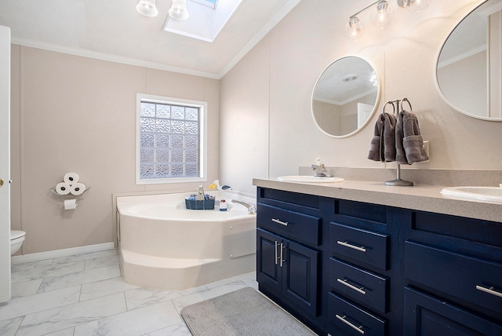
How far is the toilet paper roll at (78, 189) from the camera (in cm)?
299.0
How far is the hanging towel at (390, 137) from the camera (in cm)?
139.0
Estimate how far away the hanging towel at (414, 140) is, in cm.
130.0
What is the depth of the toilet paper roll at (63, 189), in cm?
292.6
